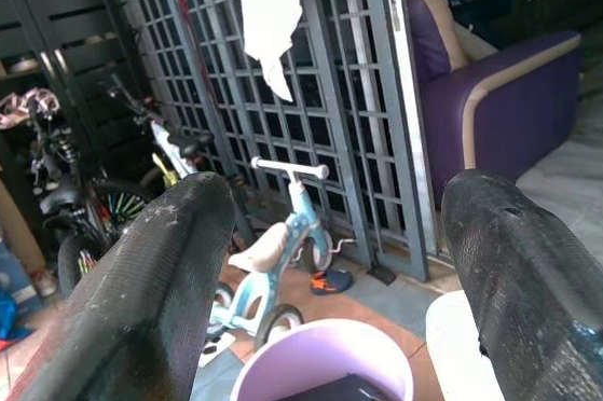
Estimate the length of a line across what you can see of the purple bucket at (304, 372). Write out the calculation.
True size ≈ 31.6 cm
Opposite edges: (240, 373), (411, 372)
Apparent size = sqrt((411 - 240)^2 + (373 - 372)^2) = 171 px
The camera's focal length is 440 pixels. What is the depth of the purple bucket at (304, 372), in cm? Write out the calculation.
Depth = focal length * true size / apparent size = 440 * 31.6 / 171 = 81.3 cm
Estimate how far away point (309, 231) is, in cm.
134.0
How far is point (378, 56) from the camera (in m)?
1.060
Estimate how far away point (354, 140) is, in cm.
125.5
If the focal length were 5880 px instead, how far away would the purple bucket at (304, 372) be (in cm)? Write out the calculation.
Depth = focal length * true size / apparent size = 5880 * 31.6 / 171 = 1086.6 cm
